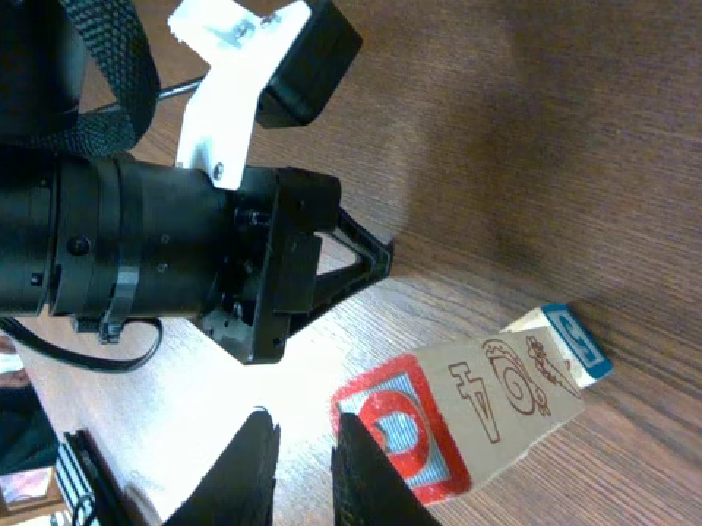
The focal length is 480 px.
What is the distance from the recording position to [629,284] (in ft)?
0.61

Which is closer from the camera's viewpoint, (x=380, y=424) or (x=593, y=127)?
(x=380, y=424)

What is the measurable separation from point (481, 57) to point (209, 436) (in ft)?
0.99

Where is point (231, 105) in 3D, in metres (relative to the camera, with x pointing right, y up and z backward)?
(-0.042, 0.056, -0.164)

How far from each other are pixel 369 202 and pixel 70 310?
6.38 inches

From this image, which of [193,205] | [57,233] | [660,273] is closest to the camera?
[57,233]

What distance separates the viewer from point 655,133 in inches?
7.16

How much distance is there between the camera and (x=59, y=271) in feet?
0.44

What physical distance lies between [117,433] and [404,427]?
429mm

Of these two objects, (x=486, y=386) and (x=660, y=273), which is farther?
(x=660, y=273)

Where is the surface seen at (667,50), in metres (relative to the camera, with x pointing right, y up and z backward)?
(0.113, 0.076, -0.181)

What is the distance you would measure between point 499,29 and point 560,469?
0.19 meters

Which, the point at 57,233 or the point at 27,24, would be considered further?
the point at 57,233

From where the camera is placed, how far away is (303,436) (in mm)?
284

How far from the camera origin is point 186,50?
38.6 centimetres

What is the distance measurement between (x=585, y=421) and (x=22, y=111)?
0.21 meters

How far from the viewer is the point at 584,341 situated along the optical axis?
0.18 meters

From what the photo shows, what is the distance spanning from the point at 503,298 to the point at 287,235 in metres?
0.11

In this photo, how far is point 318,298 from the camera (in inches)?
8.12

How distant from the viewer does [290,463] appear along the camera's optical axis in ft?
0.95

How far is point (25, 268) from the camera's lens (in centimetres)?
12.6

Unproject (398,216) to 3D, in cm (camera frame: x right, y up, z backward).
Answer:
(2.4, 2.4, -24.8)

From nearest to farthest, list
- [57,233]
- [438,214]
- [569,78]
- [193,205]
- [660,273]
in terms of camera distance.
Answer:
[57,233] → [193,205] → [660,273] → [569,78] → [438,214]
